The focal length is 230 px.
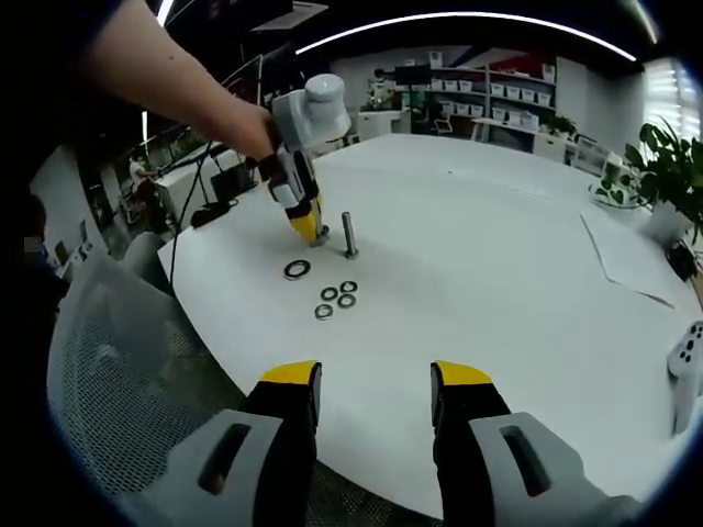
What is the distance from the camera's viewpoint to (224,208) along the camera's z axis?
487mm

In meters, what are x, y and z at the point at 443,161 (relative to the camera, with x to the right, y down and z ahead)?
(0.227, -0.297, 0.612)

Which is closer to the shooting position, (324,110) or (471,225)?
(324,110)

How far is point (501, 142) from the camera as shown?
11.446 ft

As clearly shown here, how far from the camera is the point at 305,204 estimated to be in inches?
10.52

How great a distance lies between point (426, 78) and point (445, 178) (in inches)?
141.01

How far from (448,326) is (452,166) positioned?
0.52m

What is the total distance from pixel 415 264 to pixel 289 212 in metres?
0.16

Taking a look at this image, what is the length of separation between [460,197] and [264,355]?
41.4 centimetres

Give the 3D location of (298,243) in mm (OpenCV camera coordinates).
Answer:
(-101, -30, 337)

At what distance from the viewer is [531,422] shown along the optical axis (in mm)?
47

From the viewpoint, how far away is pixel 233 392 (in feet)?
0.55

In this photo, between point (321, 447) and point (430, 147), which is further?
point (430, 147)

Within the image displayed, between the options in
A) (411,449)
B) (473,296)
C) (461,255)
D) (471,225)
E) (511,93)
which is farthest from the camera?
(511,93)

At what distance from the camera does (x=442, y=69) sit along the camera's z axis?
3.42 m

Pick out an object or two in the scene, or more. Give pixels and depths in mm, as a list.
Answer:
- large washer (297, 268): 290 mm

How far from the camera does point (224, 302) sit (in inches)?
9.95

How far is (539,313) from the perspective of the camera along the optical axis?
0.630ft
